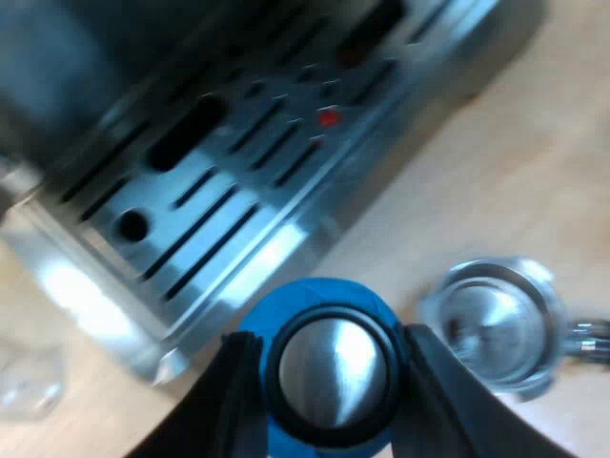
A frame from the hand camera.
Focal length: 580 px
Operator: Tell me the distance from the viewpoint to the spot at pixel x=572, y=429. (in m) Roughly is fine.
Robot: 0.29 meters
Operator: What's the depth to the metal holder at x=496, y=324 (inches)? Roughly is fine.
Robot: 11 inches
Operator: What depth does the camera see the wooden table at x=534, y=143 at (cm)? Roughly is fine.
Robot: 35 centimeters
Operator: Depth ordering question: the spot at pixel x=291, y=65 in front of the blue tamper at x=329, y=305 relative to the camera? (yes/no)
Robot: no
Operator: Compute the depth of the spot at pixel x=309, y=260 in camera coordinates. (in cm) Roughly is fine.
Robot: 30 centimeters
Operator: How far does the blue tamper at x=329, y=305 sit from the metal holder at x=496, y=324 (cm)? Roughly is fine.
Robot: 19 centimeters
